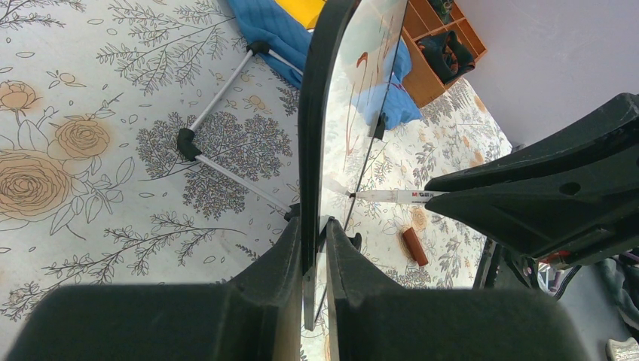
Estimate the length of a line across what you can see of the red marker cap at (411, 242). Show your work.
Physical size ~ 4.2 cm
Edges: (405, 230), (423, 266)
Size in pixels = sqrt((423 - 405)**2 + (266 - 230)**2) = 40 px
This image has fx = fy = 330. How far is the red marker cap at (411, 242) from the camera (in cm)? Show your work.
Distance = focal length * physical size / size in pixels = 330 * 4.2 / 40 = 34.6 cm
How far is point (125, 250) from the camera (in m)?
0.191
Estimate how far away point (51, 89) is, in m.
0.200
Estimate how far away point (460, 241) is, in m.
0.425
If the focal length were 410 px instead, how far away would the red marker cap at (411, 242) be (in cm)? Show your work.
Distance = focal length * physical size / size in pixels = 410 * 4.2 / 40 = 43.0 cm
